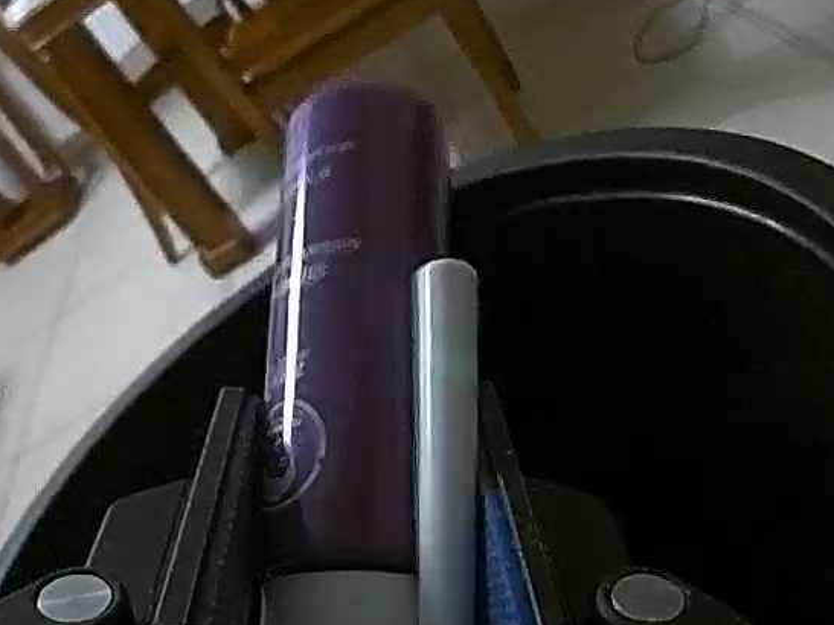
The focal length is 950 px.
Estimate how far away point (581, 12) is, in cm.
228.1
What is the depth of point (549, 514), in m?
0.100
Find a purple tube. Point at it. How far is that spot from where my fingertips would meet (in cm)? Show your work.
Where the fingertips would meet: at (352, 461), depth ≈ 12.9 cm
Purple tube: at (366, 151), depth ≈ 13.7 cm
Ahead = object depth − fingertip depth = 13.7 − 12.9 = 0.8 cm
Right of the fingertips ≈ 0.2 cm
Down from the fingertips ≈ -4.4 cm
Distance = √(ahead² + right² + down²) = √(0.8² + 0.2² + (-4.4)²) = 4.5 cm
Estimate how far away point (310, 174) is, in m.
0.137
